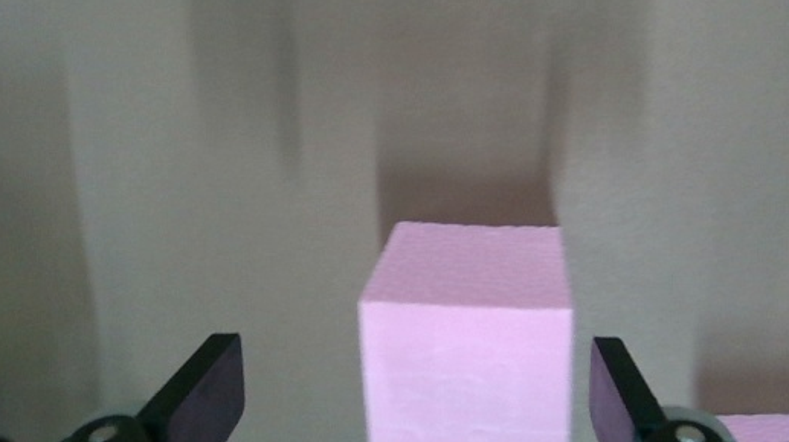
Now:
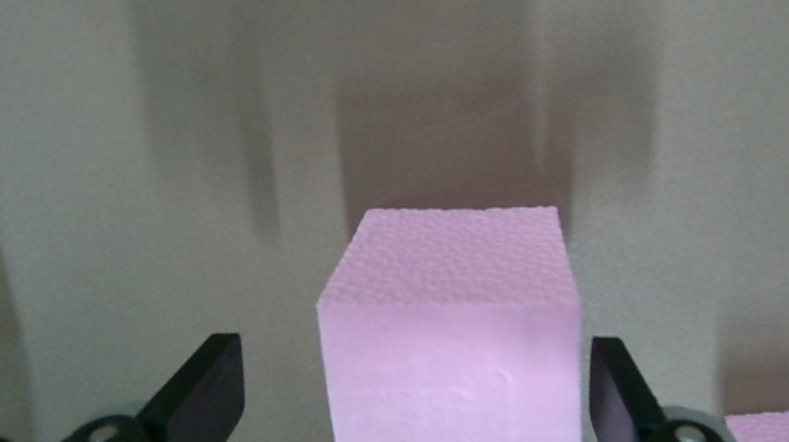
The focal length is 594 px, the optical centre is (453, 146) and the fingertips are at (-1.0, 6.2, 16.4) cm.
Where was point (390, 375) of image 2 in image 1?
[416, 362]
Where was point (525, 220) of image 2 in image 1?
[532, 238]
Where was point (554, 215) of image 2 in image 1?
[557, 235]
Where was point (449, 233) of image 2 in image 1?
[467, 246]
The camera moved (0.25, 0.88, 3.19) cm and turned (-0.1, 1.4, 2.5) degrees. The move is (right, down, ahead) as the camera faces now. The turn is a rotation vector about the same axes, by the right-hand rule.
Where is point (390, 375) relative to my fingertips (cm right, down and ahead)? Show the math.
In image 1: (416, 362)
Lens distortion: small
Corrected for the turn = (416, 362) rotated by (0.1, -1.4, -2.5) degrees = (411, 363)
Shift in x = 411 - 390 = 21 px
Pixels from centre = 411 - 453 = -42 px
Depth = (focal length * move right - pixels from centre * move ahead) / shift = (594 * 0.25 - (-42) * 3.19) / 21 = (148.5 - (-133.98)) / 21 = 282.48 / 21 = 13.5 cm
Right of the camera = (x - centre x) * depth / focal length = (390 - 453) * 13.5 / 594 = -1.4 cm
Down from the camera = (y - centre y) * depth / focal length = (375 - 146) * 13.5 / 594 = 5.2 cm
From the fingertips = (right, down, depth) - fingertips = (-1.4, 5.2, 13.5) - (-1.0, 6.2, 16.4) = (-0.4, -1.0, -2.9) cm
Would closing now pinch that exact spot? maybe
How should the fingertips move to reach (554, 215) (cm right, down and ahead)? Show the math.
In image 1: (557, 235)
Lens distortion: small
Corrected for the turn = (557, 235) rotated by (0.1, -1.4, -2.5) degrees = (546, 229)
Shift in y = 229 - 215 = 14 px
Pixels from centre = 229 - 146 = 83 px
Depth = (focal length * move down - pixels from centre * move ahead) / shift = (594 * 0.88 - 83 * 3.19) / 14 = (522.72 - 264.77) / 14 = 257.95 / 14 = 18.4 cm
Right of the camera = (x - centre x) * depth / focal length = (554 - 453) * 18.4 / 594 = 3.1 cm
Down from the camera = (y - centre y) * depth / focal length = (215 - 146) * 18.4 / 594 = 2.1 cm
From the fingertips = (right, down, depth) - fingertips = (3.1, 2.1, 18.4) - (-1.0, 6.2, 16.4) = (4.1, -4.1, 2.0) cm
Would closing now pinch that exact spot? no
